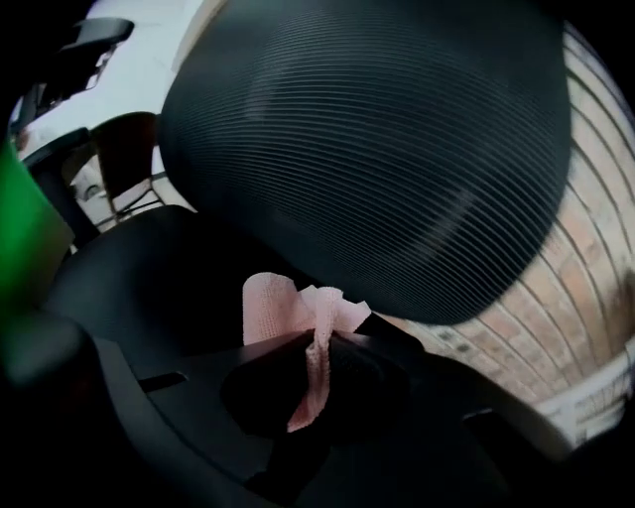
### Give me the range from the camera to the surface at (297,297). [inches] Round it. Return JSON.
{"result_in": 5}

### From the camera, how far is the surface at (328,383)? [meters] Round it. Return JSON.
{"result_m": 0.09}

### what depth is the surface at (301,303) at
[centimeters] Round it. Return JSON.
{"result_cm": 13}

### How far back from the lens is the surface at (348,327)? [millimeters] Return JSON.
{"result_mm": 125}

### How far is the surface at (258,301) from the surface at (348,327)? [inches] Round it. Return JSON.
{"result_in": 3}

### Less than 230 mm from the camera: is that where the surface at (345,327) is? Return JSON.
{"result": true}

